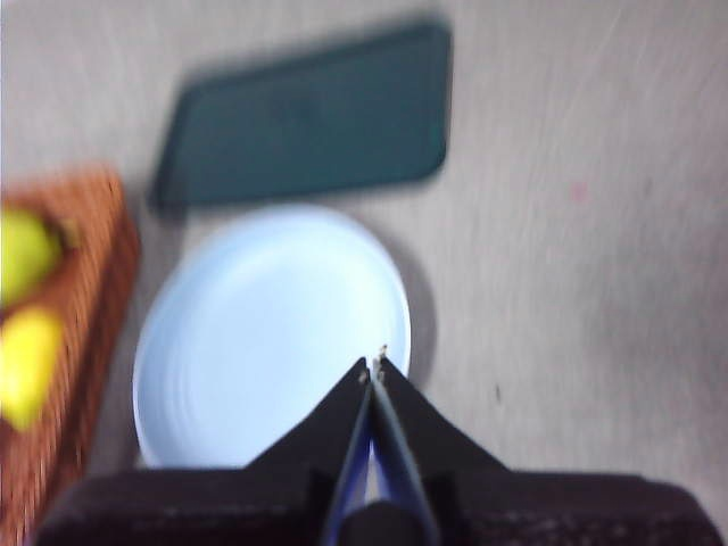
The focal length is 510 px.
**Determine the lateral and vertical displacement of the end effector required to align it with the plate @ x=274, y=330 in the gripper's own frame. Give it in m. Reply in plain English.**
The gripper should go 0.070 meters to the left and 0.097 meters down.

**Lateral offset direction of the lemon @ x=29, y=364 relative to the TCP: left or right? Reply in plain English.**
It's left for the lemon @ x=29, y=364.

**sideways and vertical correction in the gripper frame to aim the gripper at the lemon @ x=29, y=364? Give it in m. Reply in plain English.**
To center the lemon @ x=29, y=364 on the tool axis, the gripper moves 0.246 meters to the left and 0.123 meters down.

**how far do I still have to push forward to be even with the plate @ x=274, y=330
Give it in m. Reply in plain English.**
0.217 meters more.

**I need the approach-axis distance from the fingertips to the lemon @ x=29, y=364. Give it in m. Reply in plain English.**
Roughly 0.214 meters.

